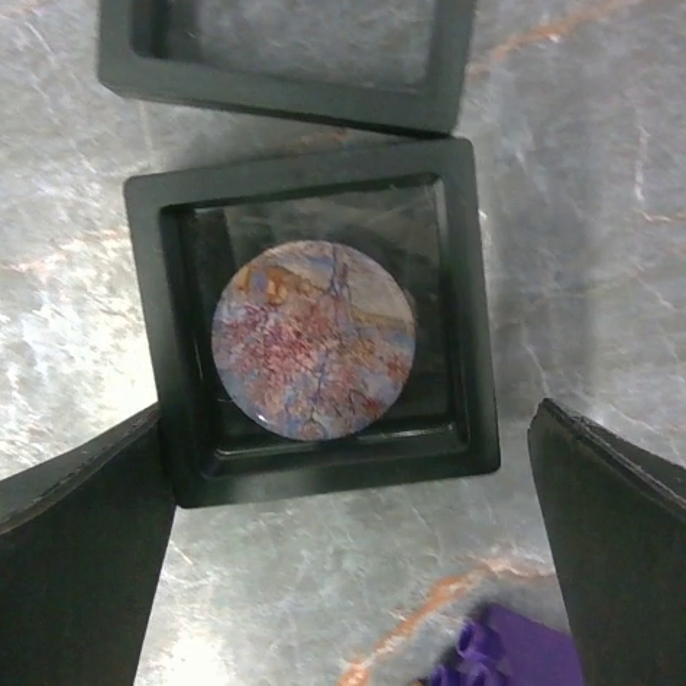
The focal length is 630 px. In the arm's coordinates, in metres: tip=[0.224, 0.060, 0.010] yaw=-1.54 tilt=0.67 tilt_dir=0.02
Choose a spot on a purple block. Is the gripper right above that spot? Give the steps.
Purple block: at (517, 653)
Spot straight below the gripper: (356, 411)
Gap right in the image: about 0.041 m
Gap up in the image: about -0.063 m
Image right, in the arm's axes = (cos(yaw), sin(yaw)) = (cos(-1.54), sin(-1.54)) = (0.031, -1.000)
Image up, in the arm's axes = (-sin(yaw), cos(yaw)) = (1.000, 0.031)
Move = gap right * image right + gap up * image up = 0.041 * (0.031, -1.000) + (-0.063) * (1.000, 0.031) = (-0.062, -0.043) m
Goal = tip + move = (0.224, 0.060) + (-0.062, -0.043) = (0.162, 0.017) m
Length of the move = sqrt((-0.062)^2 + (-0.043)^2) = 0.075 m
Lined up (within 0.02 m)? 0.075 >= 0.02, so no
